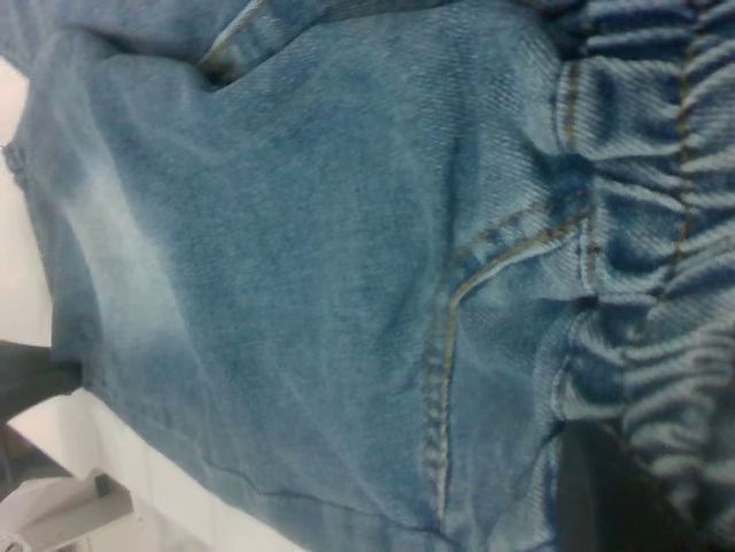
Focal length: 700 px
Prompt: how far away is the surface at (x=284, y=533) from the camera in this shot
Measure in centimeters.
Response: 28.0 cm

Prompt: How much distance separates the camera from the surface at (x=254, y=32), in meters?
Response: 0.207 m

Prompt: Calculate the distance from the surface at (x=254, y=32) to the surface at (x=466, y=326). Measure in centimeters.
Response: 10.8 cm

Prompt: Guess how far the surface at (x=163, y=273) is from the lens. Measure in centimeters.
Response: 30.2 cm

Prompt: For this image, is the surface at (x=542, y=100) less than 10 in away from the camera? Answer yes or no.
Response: Yes

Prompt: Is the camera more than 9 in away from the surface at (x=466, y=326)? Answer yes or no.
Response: No

